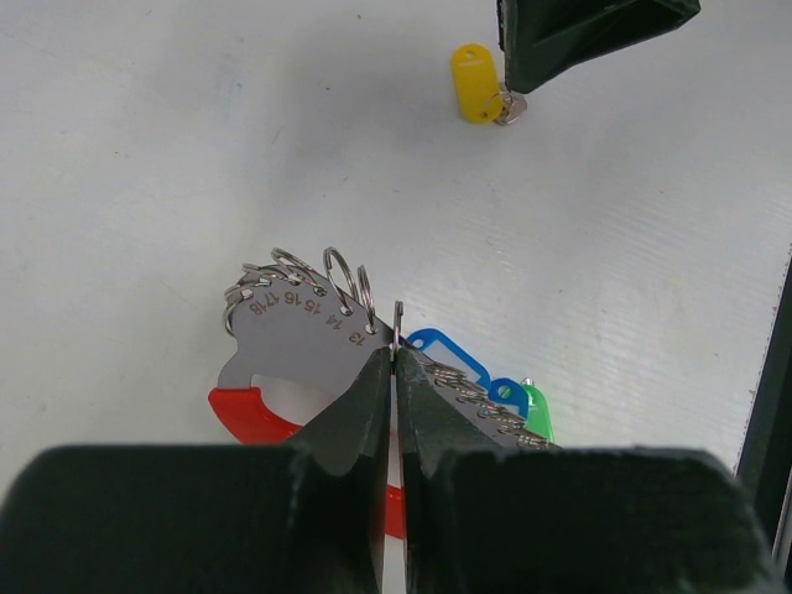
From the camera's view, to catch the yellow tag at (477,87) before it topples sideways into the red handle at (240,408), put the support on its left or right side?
left
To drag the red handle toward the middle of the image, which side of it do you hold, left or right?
right
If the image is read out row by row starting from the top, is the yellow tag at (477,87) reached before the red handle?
yes
